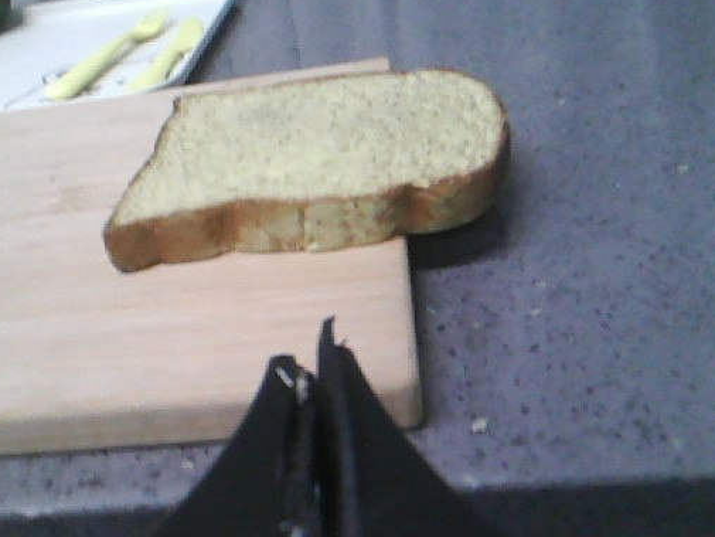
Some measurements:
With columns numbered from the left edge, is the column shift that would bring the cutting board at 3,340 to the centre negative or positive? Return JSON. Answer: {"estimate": "positive"}
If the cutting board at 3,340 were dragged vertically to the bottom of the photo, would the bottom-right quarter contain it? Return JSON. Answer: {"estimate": "no"}
